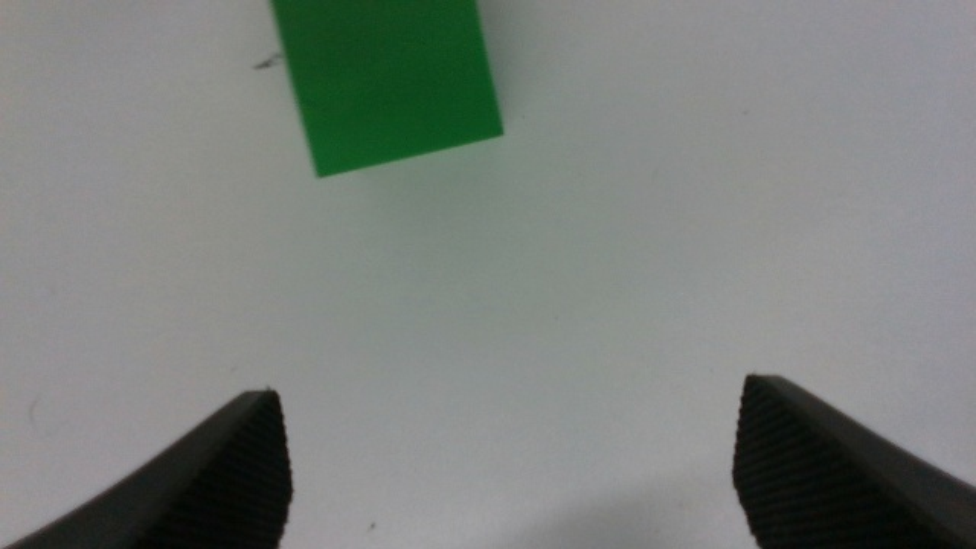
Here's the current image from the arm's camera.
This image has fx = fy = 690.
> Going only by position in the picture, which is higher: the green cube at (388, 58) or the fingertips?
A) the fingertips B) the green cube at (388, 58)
B) the green cube at (388, 58)
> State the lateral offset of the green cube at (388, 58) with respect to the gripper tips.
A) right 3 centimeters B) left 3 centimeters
B) left 3 centimeters
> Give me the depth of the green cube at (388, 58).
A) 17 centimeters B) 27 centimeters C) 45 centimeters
A) 17 centimeters
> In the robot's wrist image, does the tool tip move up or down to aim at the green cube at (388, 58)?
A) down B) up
B) up
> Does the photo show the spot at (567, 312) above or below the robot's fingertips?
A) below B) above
B) above
